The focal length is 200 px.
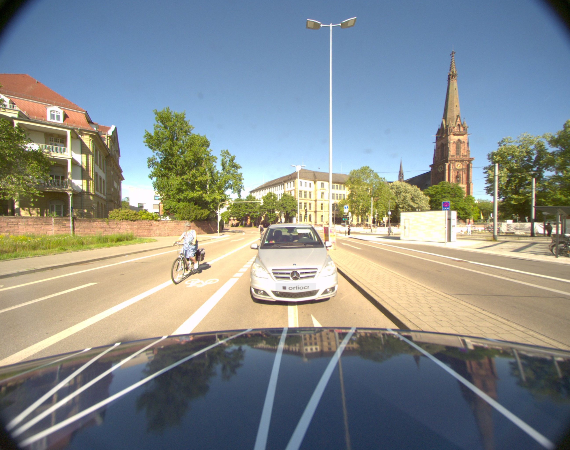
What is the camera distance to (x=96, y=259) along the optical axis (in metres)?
10.3

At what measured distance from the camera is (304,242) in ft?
18.7

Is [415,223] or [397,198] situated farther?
[397,198]

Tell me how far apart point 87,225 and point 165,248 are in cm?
1286

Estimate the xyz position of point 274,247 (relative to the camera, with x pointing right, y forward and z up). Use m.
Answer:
(-0.30, 5.81, -0.65)

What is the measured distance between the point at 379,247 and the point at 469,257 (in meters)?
5.33

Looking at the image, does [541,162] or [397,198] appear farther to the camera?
[397,198]

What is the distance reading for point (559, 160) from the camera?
34631 millimetres

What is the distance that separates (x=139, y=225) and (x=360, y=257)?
85.7ft

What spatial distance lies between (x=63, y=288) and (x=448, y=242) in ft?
80.1

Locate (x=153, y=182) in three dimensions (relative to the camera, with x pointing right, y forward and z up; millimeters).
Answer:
(-22303, 34315, 7233)

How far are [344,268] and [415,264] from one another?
3.72m

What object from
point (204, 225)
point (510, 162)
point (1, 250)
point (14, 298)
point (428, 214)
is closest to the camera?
point (14, 298)

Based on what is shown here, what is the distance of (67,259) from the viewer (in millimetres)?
10038

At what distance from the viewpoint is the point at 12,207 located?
85.9 ft

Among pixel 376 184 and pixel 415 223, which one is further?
pixel 376 184

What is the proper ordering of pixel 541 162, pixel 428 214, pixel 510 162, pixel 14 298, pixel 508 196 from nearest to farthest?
pixel 14 298 < pixel 428 214 < pixel 541 162 < pixel 508 196 < pixel 510 162

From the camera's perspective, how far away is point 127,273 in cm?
757

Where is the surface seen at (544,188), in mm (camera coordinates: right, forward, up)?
(51321, 39311, 7275)

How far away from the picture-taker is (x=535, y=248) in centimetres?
1364

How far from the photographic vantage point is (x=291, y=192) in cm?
7918

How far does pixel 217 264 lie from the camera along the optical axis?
9.12 m

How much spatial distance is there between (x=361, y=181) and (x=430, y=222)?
51198 mm
